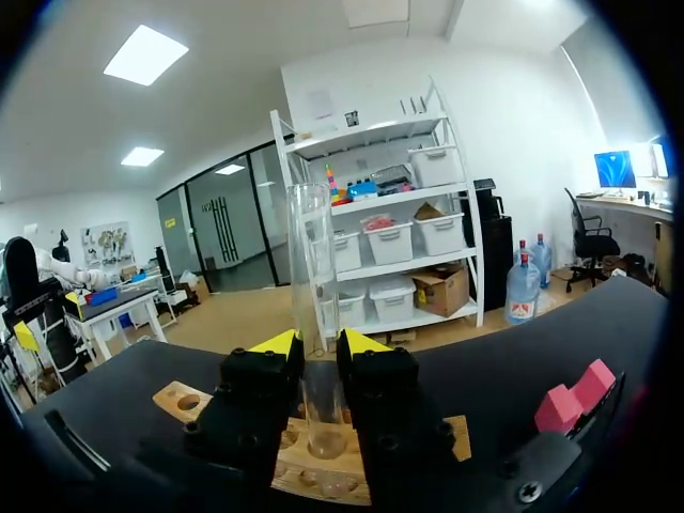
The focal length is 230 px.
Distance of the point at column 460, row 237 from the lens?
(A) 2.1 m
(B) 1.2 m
B
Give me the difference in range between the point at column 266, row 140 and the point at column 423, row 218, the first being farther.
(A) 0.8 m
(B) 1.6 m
B
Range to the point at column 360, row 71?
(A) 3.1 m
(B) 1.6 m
B
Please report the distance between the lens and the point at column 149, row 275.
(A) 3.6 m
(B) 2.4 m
B
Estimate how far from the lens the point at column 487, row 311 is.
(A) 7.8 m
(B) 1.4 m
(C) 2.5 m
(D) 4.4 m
B
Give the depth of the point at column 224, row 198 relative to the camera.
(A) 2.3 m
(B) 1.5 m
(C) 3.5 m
C
